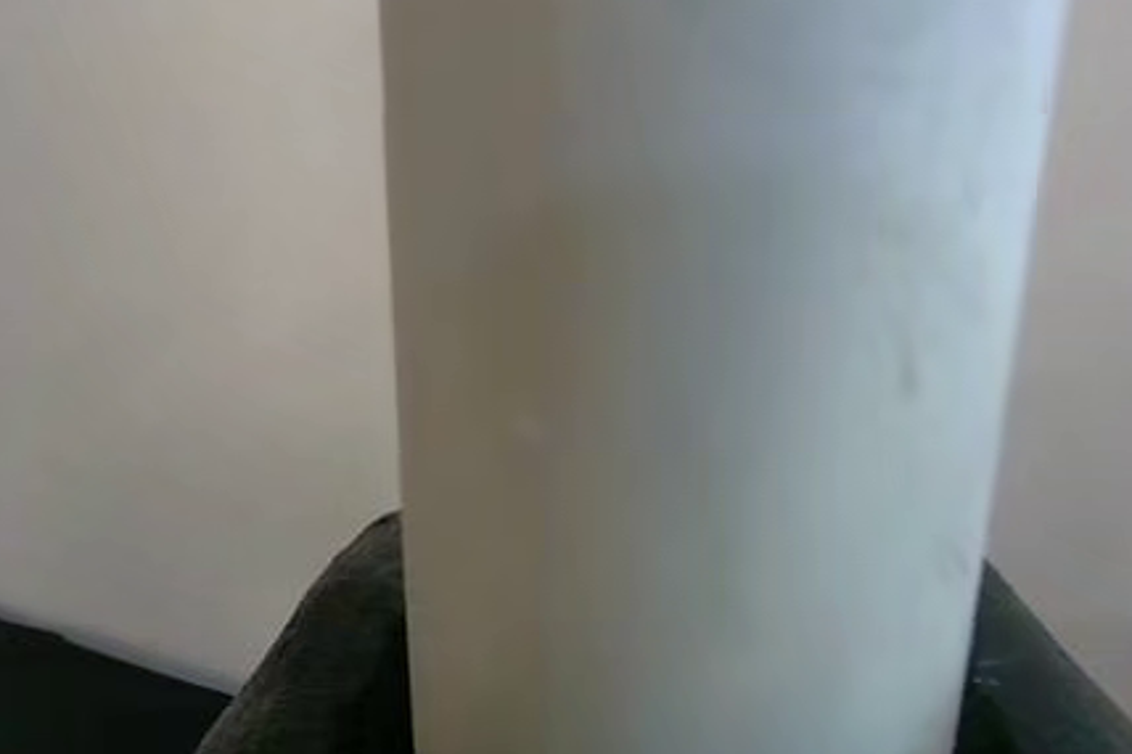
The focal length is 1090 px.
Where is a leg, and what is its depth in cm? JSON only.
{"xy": [728, 387], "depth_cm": 5.3}
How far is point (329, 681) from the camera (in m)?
0.066
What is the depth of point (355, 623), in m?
0.070
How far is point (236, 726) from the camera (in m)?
0.065
